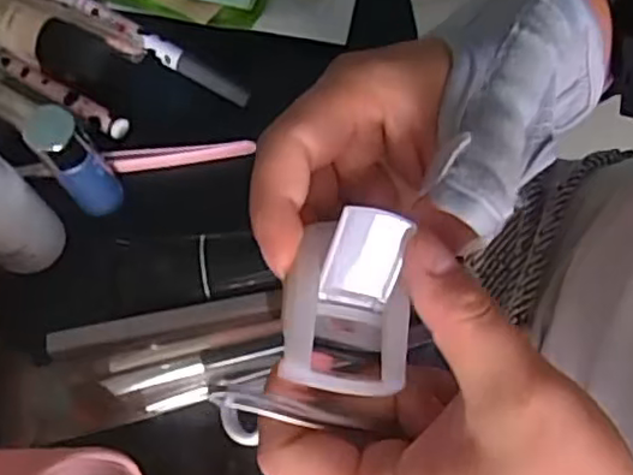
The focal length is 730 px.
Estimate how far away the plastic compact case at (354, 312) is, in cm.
21.4
